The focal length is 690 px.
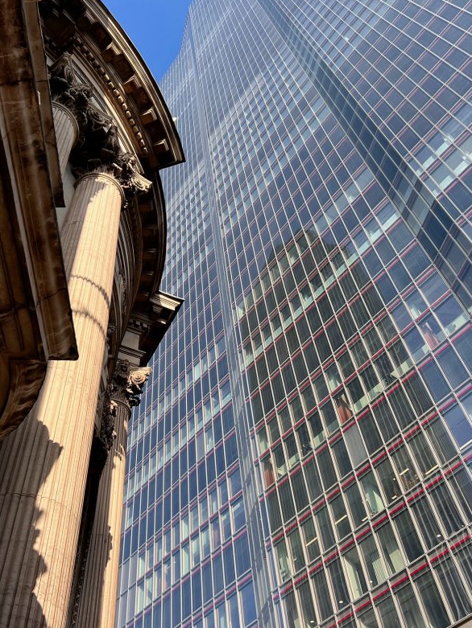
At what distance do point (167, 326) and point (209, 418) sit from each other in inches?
1457

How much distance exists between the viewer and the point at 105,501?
1952cm

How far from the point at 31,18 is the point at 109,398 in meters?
12.4

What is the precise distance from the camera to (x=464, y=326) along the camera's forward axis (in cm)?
4056

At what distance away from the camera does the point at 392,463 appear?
39.4m

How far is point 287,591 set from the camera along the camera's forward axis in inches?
1612

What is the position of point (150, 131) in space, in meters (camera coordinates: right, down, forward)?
(-2.91, -6.20, 23.15)

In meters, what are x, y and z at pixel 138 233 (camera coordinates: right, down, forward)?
(-3.21, -2.67, 22.67)

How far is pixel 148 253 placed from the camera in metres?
24.2

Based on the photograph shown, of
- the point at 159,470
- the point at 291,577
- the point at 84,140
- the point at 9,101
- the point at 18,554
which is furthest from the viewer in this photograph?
the point at 159,470

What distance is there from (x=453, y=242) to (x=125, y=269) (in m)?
28.0

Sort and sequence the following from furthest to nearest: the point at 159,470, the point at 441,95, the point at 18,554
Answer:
the point at 159,470 > the point at 441,95 > the point at 18,554

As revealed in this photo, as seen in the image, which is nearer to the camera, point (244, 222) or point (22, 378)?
point (22, 378)

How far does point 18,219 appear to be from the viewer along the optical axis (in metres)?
7.15

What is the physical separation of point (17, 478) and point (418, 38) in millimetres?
59282

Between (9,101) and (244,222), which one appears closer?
(9,101)

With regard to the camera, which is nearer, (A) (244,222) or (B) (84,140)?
(B) (84,140)

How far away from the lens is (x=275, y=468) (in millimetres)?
49283

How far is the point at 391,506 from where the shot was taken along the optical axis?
124 ft

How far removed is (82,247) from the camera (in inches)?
597

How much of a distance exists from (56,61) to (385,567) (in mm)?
28974

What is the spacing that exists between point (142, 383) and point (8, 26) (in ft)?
57.5

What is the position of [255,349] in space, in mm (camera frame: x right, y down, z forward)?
(1746, 3134, 60800)
